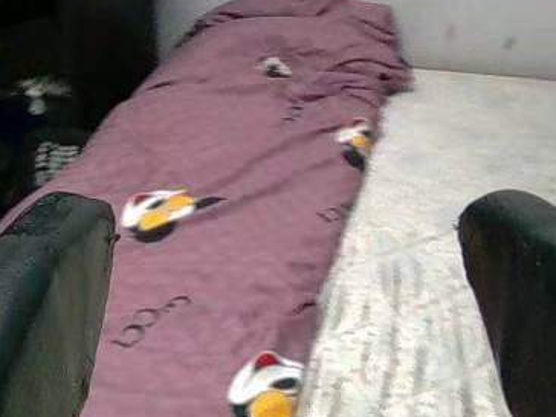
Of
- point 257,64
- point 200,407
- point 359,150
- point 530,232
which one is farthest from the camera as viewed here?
point 257,64

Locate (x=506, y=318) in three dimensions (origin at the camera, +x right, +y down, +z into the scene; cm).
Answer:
(3.3, 1.6, 9.2)

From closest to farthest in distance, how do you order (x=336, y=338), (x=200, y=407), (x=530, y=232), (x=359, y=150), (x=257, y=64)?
(x=530, y=232)
(x=200, y=407)
(x=336, y=338)
(x=359, y=150)
(x=257, y=64)

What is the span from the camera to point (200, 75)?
1.101 meters

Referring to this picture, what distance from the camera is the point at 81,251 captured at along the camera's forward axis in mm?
84

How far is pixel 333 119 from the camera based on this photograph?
3.284ft

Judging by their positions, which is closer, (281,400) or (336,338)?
(281,400)

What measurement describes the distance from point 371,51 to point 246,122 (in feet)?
1.086

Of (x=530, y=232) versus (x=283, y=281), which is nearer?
(x=530, y=232)

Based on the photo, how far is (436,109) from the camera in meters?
1.125

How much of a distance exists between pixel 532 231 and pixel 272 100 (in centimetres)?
98.3

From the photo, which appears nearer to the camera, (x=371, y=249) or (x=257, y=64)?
(x=371, y=249)

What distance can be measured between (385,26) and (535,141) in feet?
1.275

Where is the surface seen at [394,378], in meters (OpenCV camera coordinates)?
(0.109, 0.158, 0.599)

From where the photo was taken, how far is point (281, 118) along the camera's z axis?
1007 mm

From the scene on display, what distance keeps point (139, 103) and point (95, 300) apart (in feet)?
3.286

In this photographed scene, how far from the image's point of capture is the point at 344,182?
2.853ft

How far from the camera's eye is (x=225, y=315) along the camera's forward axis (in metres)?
0.633

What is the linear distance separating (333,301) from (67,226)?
61.9 cm

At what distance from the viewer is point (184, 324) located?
623 millimetres

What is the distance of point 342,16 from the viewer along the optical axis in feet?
4.044

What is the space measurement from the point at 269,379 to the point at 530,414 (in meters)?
0.500

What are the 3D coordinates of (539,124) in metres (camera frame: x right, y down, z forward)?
(0.443, -0.144, 1.070)
